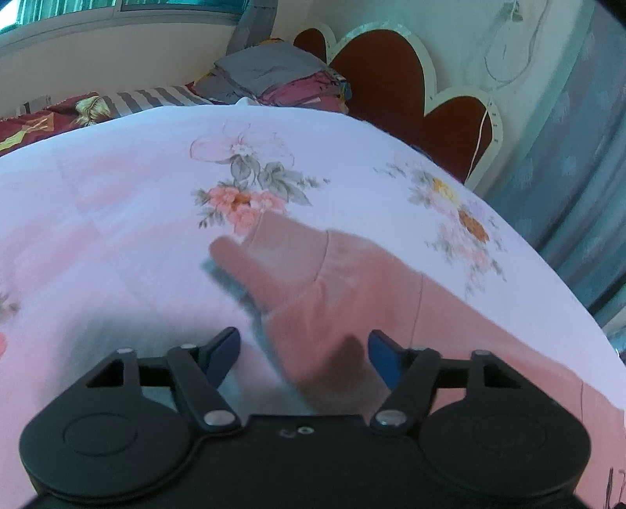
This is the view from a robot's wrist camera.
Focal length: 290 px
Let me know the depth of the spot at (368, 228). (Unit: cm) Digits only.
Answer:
26.0
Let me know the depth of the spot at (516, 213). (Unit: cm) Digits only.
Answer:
101.6
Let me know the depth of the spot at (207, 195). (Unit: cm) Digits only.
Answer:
21.8
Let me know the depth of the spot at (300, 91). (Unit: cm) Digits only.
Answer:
112.7
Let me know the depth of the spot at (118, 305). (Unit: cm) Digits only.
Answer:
13.7
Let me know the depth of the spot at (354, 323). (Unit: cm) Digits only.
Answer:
16.6
